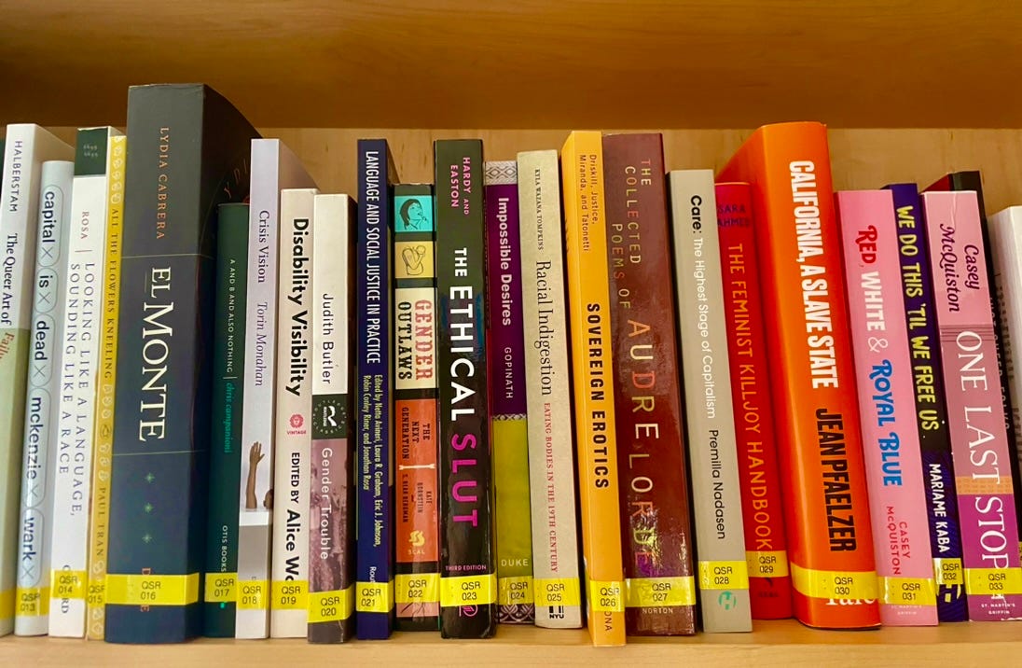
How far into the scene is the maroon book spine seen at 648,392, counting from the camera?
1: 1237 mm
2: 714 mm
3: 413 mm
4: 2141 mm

3

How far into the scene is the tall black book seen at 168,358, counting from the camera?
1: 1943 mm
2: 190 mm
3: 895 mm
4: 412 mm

4

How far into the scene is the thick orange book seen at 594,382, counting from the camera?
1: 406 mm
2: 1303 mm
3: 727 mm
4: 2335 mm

1

